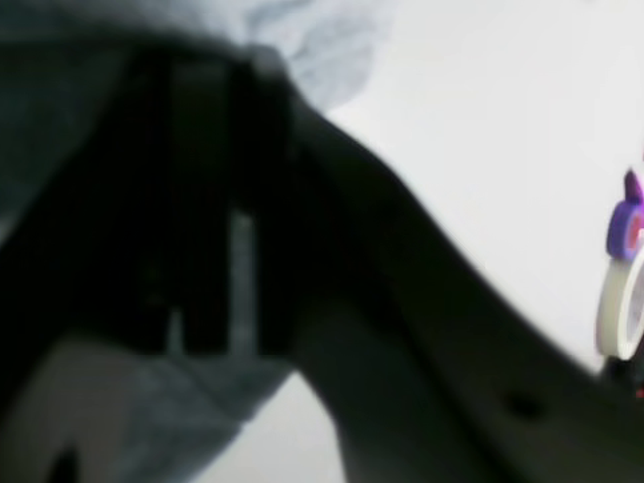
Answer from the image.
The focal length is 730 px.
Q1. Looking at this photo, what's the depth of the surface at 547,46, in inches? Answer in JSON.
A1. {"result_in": 17.6}

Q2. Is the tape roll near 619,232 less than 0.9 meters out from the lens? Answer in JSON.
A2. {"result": true}

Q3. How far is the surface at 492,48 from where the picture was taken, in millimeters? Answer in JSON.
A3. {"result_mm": 384}

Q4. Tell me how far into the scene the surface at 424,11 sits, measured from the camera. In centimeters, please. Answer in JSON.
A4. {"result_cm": 29.8}

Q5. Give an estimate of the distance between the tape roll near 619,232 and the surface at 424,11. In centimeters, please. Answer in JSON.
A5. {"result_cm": 45.6}

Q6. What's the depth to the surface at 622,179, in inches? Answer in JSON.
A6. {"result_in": 26.6}

